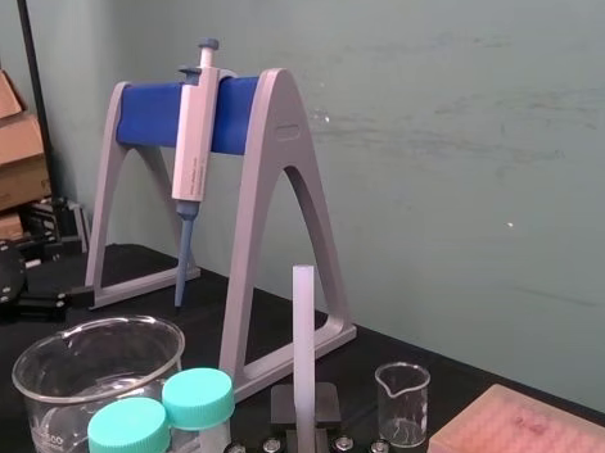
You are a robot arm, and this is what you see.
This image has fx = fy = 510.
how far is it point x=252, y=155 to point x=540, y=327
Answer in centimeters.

Close to 49.6 centimeters.

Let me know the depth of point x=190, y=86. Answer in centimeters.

About 43.4 centimeters.

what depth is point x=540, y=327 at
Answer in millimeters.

Roughly 694 millimeters from the viewpoint.

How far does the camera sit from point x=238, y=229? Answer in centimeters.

It's 41.9 centimeters away.

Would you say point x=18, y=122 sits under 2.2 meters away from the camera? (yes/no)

Yes.

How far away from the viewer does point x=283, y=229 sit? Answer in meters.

Close to 1.006 meters.

